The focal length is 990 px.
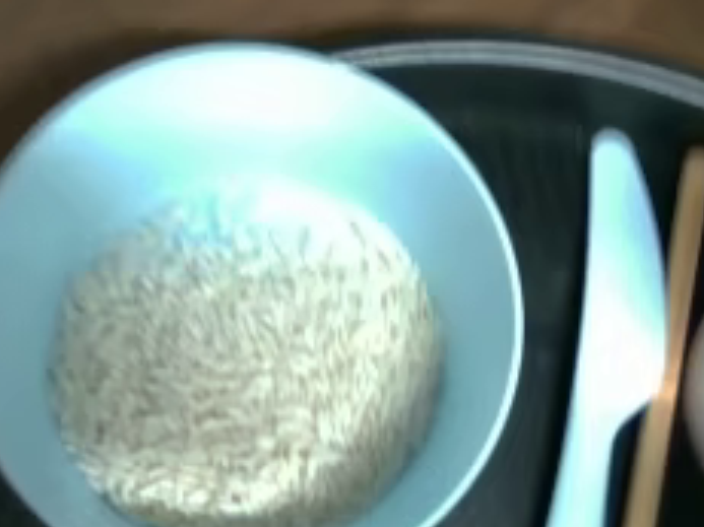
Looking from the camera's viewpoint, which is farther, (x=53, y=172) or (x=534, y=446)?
(x=534, y=446)

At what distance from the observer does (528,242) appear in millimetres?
270

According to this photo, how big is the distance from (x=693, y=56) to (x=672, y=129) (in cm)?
3.2

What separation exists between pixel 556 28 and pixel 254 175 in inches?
4.06

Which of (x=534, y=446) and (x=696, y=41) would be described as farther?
(x=696, y=41)

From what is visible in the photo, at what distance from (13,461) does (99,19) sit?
0.136 meters

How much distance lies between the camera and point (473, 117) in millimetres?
278

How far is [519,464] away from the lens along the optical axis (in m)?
0.255

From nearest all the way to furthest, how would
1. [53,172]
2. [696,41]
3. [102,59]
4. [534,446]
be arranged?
[53,172]
[534,446]
[102,59]
[696,41]

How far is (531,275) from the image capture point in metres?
0.268

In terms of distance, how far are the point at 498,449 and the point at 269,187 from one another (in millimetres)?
90

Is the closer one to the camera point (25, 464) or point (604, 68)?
point (25, 464)

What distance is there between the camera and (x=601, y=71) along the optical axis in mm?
274

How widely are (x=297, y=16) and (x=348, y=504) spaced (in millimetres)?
140

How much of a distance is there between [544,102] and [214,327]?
0.110 m

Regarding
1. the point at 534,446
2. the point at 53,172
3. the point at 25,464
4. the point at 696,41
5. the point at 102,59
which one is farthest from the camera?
the point at 696,41

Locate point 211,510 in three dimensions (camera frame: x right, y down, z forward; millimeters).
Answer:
(-33, 58, 226)

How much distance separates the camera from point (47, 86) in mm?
273

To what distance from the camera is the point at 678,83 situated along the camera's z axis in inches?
10.83

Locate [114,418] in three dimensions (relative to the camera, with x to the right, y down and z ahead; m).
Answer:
(-0.057, 0.037, 0.231)

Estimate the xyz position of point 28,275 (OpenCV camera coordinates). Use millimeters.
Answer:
(-75, 3, 226)

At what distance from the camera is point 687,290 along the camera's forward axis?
0.268 m

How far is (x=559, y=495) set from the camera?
25.0 centimetres
